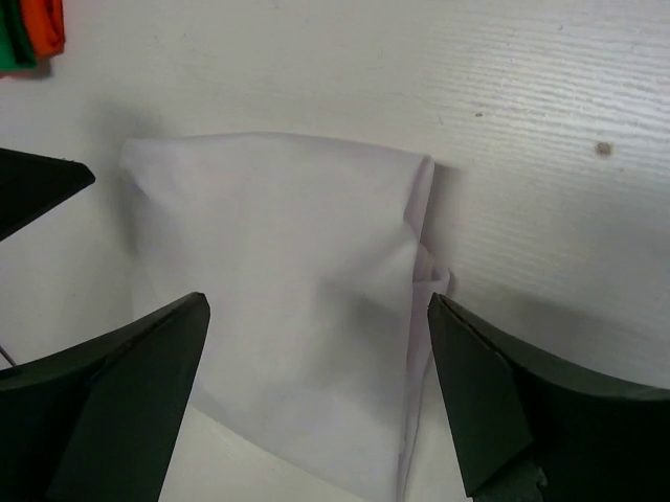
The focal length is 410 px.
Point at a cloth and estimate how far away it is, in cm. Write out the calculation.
Position in the image: (298, 318)
Endpoints: (278, 134), (297, 464)
Span in pixels = sqrt((297 - 278)^2 + (464 - 134)^2) = 331 px
Physical span: about 22.2 cm
Depth = focal length * physical span / span in pixels = 410 * 22.2 / 331 = 27.5 cm
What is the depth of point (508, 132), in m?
0.189
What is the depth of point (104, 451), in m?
0.082
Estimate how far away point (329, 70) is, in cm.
23.7
